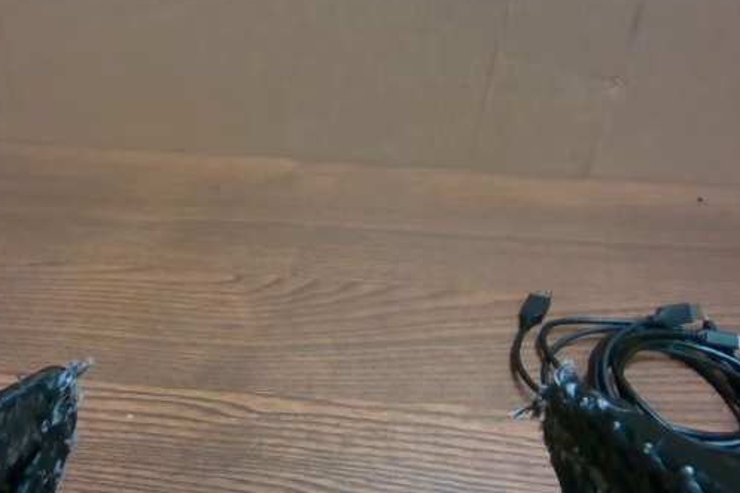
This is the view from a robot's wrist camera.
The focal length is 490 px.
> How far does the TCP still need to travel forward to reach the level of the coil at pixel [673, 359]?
19.4cm
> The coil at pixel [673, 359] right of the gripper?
Yes
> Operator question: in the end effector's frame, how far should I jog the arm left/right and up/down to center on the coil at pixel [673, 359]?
Right by 25.4cm and down by 16.3cm
